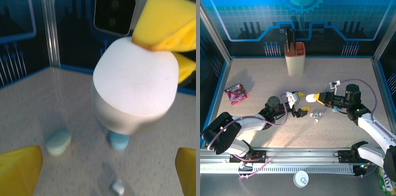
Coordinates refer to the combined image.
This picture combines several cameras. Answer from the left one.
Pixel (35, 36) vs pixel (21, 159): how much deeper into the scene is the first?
Just about 627 mm.

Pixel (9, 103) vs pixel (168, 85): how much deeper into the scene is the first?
Just about 418 mm.

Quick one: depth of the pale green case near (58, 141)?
Around 324 mm.

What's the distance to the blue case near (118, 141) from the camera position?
325 mm or so.

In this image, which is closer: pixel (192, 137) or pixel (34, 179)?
It looks like pixel (34, 179) is nearer.

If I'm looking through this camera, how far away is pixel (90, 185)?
Roughly 270 mm from the viewpoint.

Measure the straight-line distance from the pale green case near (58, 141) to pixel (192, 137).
Best guess: 307 mm.

